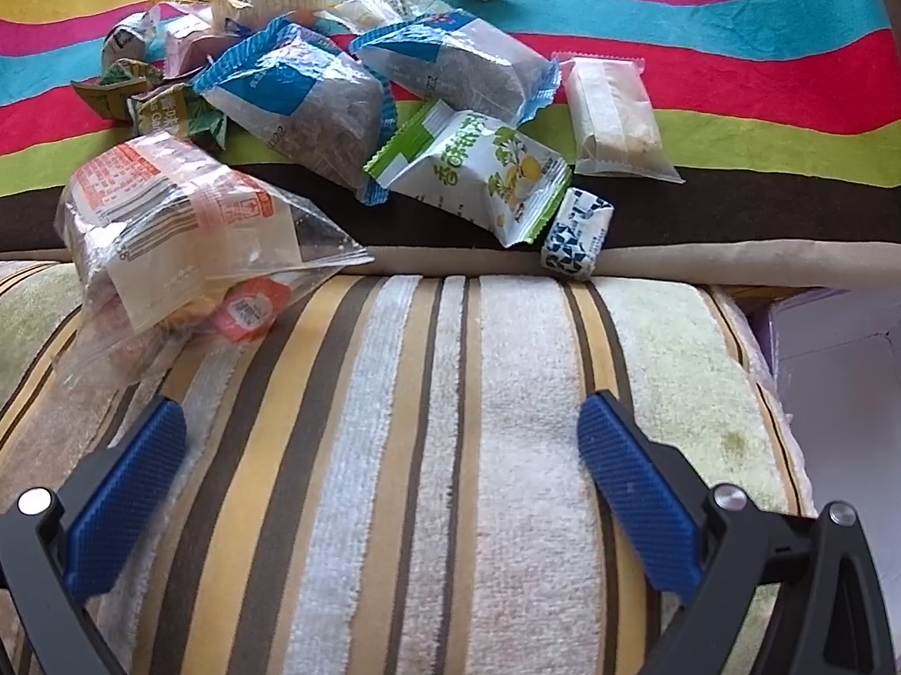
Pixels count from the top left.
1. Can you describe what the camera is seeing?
A gripper with two dark fingers is held over a soft surface with brown, yellow and cream stripes. Beyond it, several wrapped snacks and packets lie on and near a brightly striped cloth. A clear plastic bag with printed labels sits on the left.
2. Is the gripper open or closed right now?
It is open.
3. Length of the green-and-white packet at pixel (476, 168) (longest side) in centimeters? Leave out the unit.
6.7
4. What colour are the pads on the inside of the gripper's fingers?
Blue.
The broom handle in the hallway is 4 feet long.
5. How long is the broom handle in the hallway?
The broom handle in the hallway is 4 feet long.
